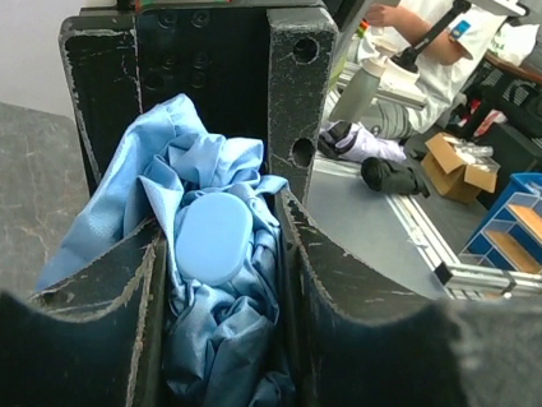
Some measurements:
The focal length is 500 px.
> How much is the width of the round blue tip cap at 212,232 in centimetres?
1.6
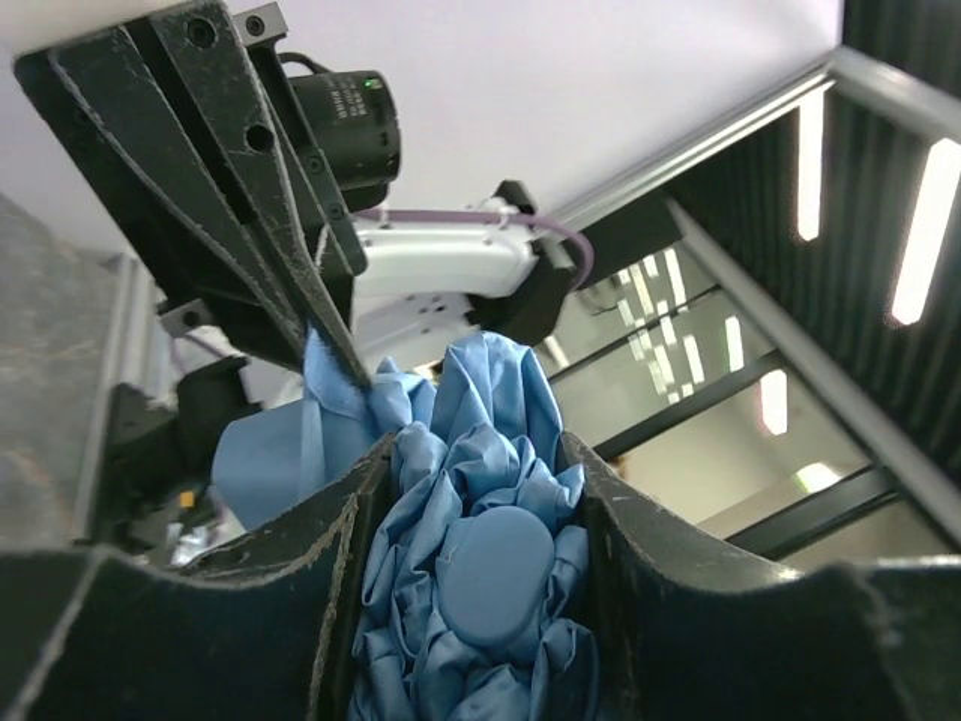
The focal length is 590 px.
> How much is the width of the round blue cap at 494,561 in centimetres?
1.7
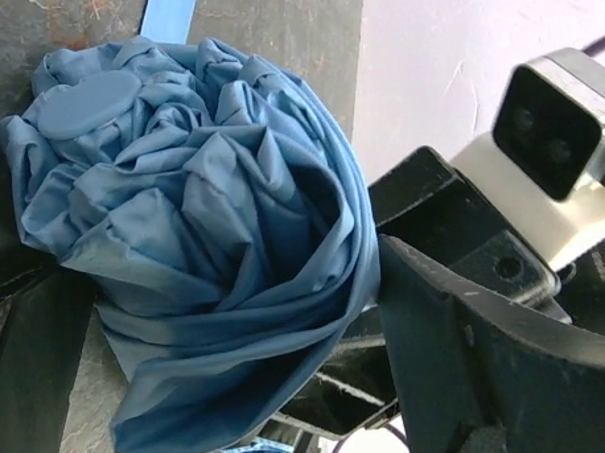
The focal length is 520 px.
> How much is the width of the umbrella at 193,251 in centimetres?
6.4
